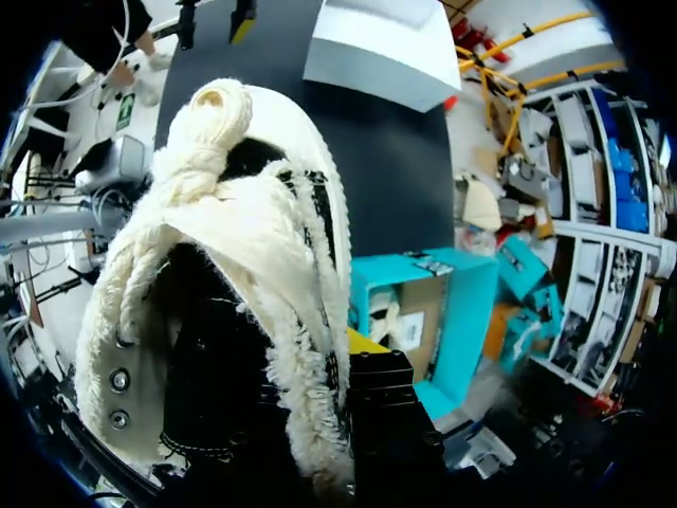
1. Distance, the shoebox at pixel (433, 307) to the point at (510, 316) (mm)?
~1065 millimetres
2. Is the shoebox at pixel (433, 307) farther from the camera than the point at (508, 186)? Answer yes or no.
No
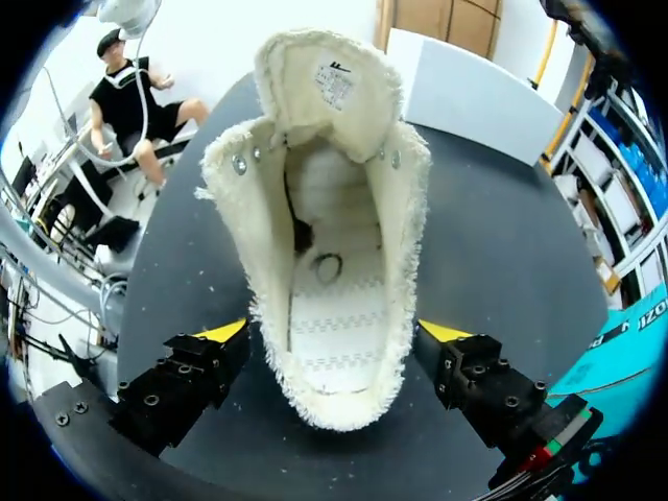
3. Distance, the shoe at pixel (328, 208) to the point at (329, 218) (mm)?
~11 millimetres
4. Is the point at (474, 151) farther from the camera than the point at (311, 236)? Answer yes or no.
Yes
